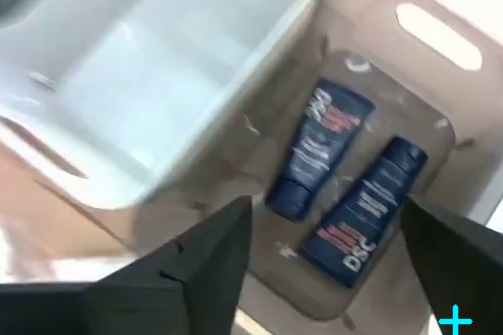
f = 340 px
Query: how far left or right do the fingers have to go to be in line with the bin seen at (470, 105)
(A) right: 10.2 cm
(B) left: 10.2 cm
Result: (A)
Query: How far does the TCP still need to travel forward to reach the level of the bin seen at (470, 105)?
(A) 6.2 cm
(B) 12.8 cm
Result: (B)
